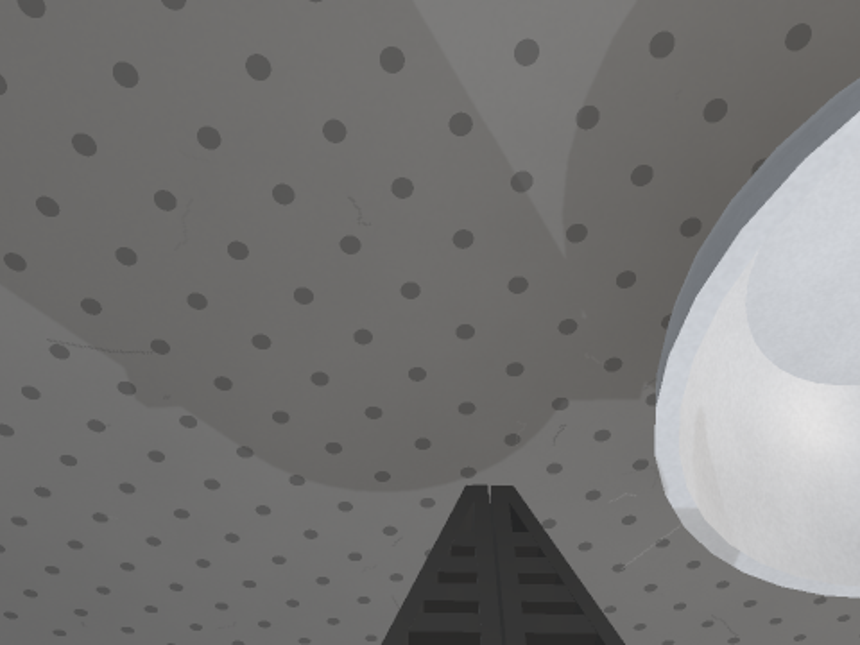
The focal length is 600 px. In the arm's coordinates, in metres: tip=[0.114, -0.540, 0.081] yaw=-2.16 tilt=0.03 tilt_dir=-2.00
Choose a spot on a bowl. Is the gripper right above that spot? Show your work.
Bowl: pixel (855, 339)
Spot straight below the gripper: (483, 459)
Offset right in the image ≈ 0.061 m
Offset up in the image ≈ 0.033 m
Image right, in the arm's axes = (cos(yaw), sin(yaw)) = (cos(-2.16), sin(-2.16)) = (-0.556, -0.831)
Image up, in the arm's axes = (-sin(yaw), cos(yaw)) = (0.831, -0.556)
Move = offset right × image right + offset up × image up = 0.061 × (-0.556, -0.831) + 0.033 × (0.831, -0.556) = (-0.006, -0.069) m
Target = tip + move = (0.114, -0.540) + (-0.006, -0.069) = (0.108, -0.609) m
Length of the move = √((-0.006)² + (-0.069)²) = 0.069 m
Lined up (within 0.02 m)? 0.069 ≥ 0.02, so no
